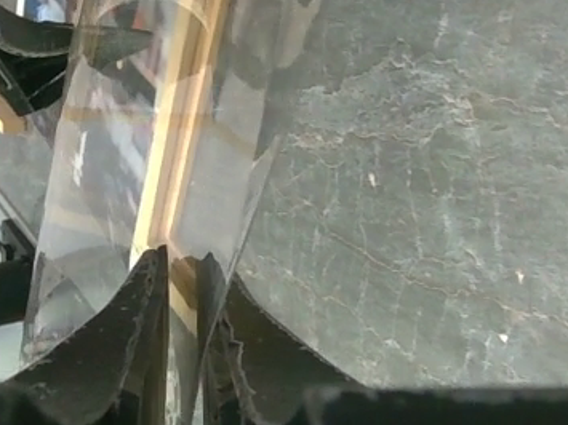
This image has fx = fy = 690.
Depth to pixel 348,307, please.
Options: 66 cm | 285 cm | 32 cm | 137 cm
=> 32 cm
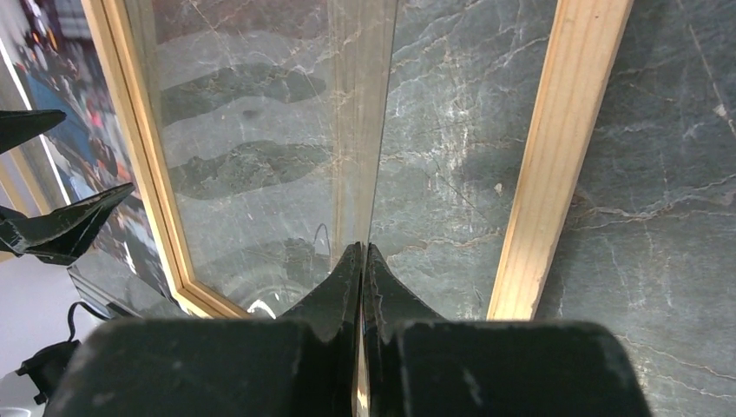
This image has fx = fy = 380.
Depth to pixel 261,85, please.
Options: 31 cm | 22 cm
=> 22 cm
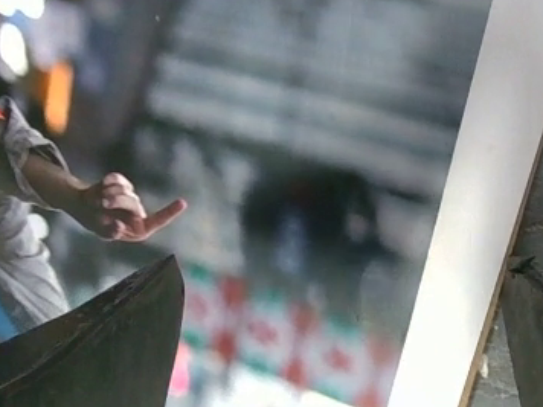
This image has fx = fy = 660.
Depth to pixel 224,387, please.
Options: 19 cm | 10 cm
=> 19 cm
